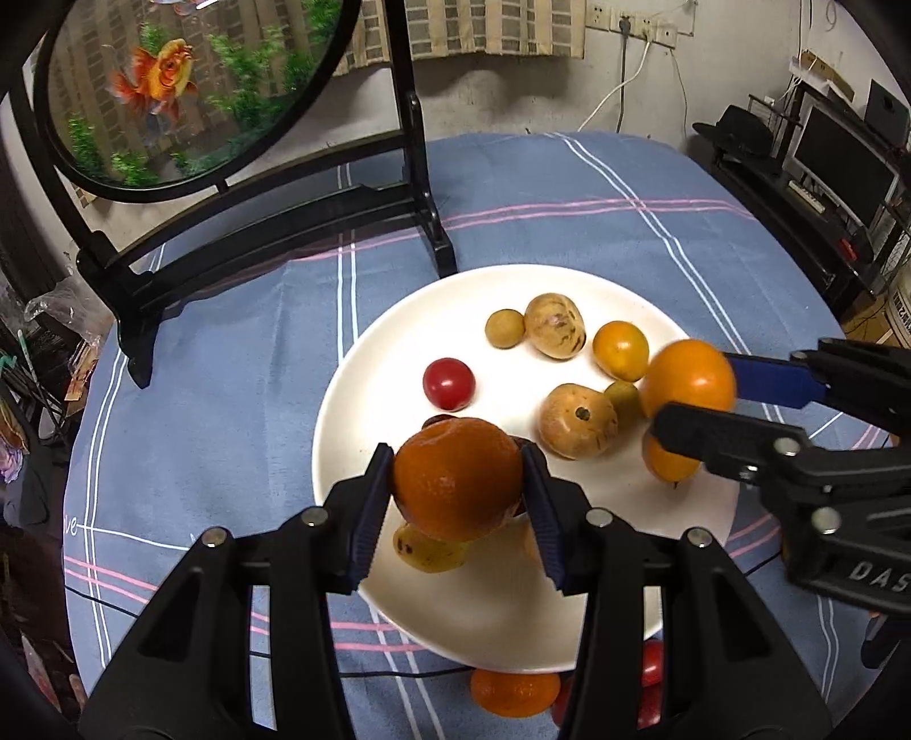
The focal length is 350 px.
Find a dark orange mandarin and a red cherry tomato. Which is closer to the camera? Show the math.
Dark orange mandarin: pixel (458, 475), depth ≈ 9.7 cm
Red cherry tomato: pixel (449, 383), depth ≈ 20.1 cm
Depths: 9.7 < 20.1
Closer: dark orange mandarin
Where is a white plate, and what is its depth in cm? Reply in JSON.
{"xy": [353, 410], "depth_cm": 20.3}
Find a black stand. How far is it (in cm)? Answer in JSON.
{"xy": [273, 227], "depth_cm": 27.9}
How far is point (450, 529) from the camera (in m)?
0.097
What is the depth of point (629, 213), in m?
0.307
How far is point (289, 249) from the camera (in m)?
0.299
